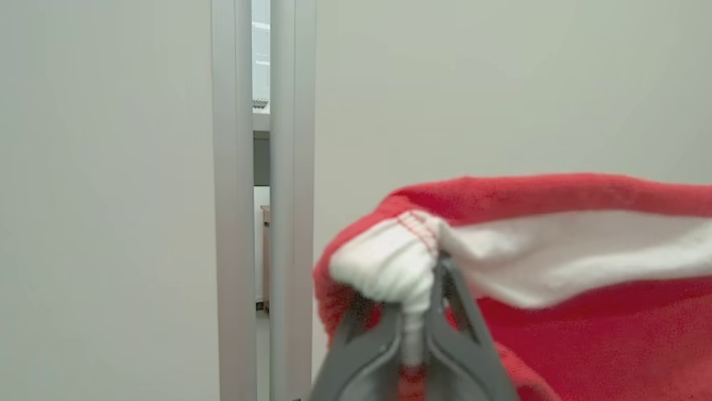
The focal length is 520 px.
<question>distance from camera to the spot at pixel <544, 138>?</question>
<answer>595 mm</answer>
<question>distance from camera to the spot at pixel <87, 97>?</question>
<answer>399 mm</answer>
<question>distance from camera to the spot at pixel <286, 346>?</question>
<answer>461 mm</answer>
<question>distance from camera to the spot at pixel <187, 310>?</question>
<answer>425 mm</answer>
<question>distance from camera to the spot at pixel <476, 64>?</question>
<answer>552 mm</answer>
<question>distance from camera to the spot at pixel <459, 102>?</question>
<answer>542 mm</answer>
